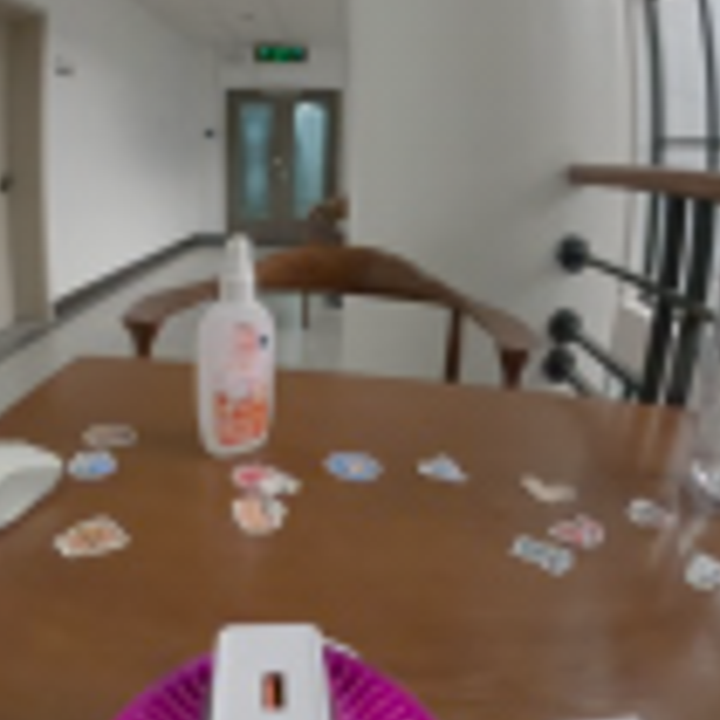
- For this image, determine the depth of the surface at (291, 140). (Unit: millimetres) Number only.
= 6979
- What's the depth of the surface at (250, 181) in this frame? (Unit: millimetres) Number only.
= 7139
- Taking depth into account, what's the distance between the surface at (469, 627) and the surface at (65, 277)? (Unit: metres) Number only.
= 4.03
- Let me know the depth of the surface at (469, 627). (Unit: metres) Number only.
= 0.27
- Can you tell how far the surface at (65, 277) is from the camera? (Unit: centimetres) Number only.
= 369
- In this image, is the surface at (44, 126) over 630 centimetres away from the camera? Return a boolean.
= False
